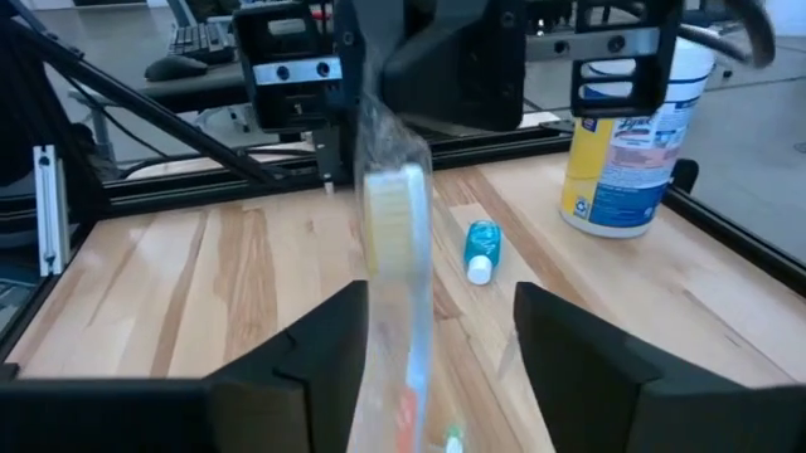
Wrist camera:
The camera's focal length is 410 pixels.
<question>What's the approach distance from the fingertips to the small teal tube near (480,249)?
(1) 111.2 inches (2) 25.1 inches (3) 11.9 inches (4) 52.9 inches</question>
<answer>3</answer>
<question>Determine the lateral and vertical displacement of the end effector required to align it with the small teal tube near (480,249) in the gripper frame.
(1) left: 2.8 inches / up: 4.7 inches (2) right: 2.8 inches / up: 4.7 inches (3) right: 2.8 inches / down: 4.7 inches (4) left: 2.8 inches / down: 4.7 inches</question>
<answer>3</answer>
